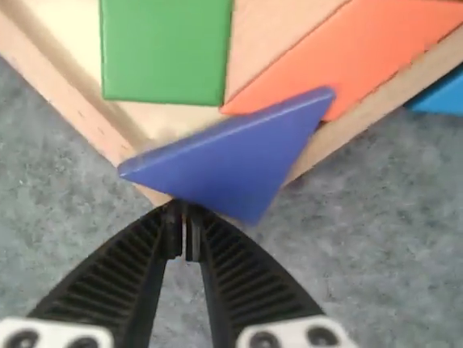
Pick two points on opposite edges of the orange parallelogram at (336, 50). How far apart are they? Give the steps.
True size ≈ 2.5 cm
Opposite edges: (318, 26), (368, 93)
Apparent size = √((368 - 318)² + (93 - 26)²) = 84 px
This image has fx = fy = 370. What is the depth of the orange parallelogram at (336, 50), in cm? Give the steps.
Depth = focal length · true size / apparent size = 370 · 2.5 / 84 = 11.0 cm
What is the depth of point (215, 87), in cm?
10.4
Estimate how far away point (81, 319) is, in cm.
7.6
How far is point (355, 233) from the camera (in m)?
0.14
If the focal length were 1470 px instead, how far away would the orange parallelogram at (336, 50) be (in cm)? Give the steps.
Depth = focal length · true size / apparent size = 1470 · 2.5 / 84 = 43.8 cm
